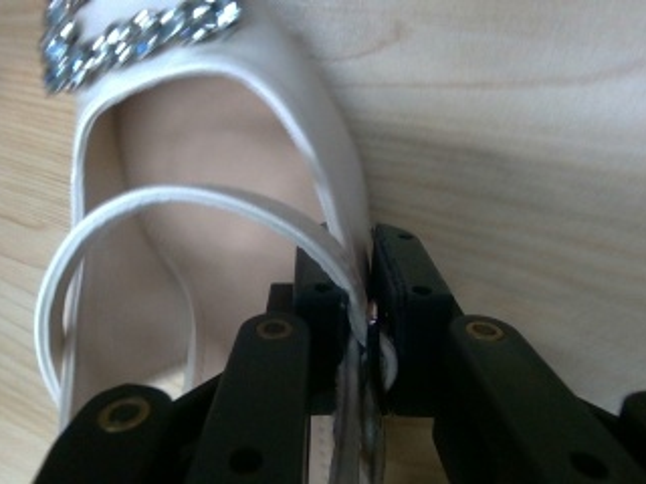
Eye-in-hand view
The spot at pixel (382, 376) is how far from the camera? -> 81 mm.
How far is the spot at pixel (227, 200) from me, looking through this camera? -> 91 mm.
How far is the spot at pixel (608, 234) from me, looking through this camera? -> 123 mm.
